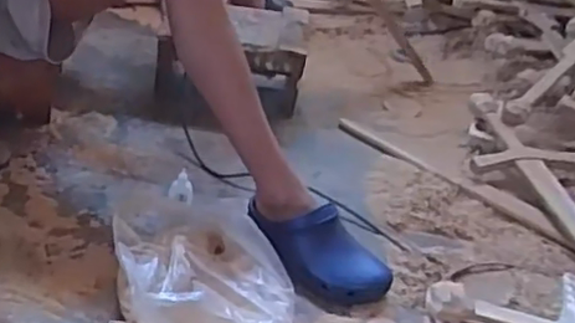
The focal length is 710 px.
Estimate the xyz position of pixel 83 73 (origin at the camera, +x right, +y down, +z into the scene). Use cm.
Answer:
(-47.8, -20.6, 161.1)

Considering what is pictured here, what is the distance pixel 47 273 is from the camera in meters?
1.08

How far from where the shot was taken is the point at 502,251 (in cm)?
135.2

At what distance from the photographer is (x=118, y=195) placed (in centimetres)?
124.1

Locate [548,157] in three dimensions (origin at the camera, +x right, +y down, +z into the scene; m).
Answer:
(0.488, -0.009, 1.521)

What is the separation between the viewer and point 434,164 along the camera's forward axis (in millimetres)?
1567

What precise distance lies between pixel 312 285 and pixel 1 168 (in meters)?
0.59

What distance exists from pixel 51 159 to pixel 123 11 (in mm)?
674

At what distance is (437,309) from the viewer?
1080 mm

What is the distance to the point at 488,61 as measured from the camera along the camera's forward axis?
193.2 cm

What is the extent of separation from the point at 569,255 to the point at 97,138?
87.6 cm

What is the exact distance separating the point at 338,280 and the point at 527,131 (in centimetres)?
79.2

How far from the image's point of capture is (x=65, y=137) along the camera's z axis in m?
1.37

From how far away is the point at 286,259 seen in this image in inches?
46.00

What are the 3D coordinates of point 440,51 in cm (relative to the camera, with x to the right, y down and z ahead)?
(38.5, -29.1, 200.1)

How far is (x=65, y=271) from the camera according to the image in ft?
3.58

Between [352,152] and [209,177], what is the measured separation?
0.943ft
